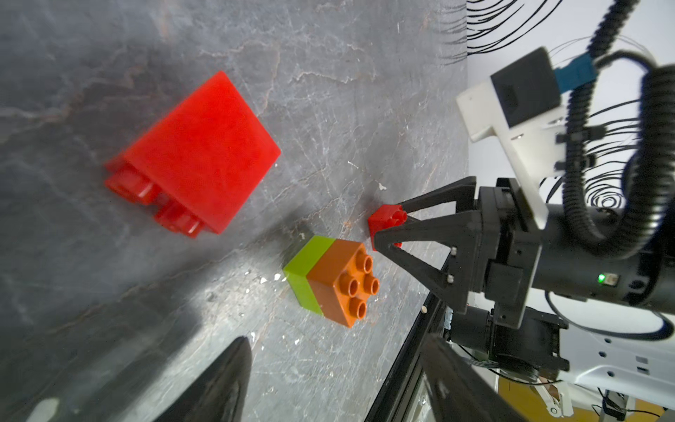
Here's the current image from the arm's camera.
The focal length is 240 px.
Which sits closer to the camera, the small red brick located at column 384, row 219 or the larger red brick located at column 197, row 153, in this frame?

The larger red brick

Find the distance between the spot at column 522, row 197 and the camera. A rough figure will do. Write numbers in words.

Sixteen centimetres

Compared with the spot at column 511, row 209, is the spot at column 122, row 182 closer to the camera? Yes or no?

Yes

